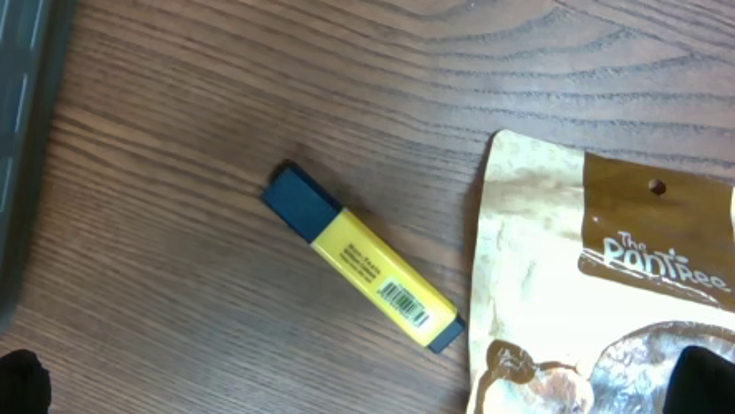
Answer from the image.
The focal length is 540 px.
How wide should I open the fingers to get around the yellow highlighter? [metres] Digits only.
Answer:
0.025
